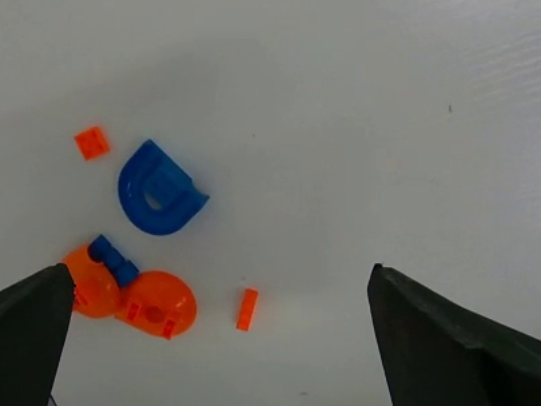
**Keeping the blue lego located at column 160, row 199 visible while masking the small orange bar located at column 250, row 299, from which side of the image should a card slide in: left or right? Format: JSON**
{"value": "right"}

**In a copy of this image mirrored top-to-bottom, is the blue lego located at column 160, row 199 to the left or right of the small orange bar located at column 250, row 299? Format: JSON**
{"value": "left"}

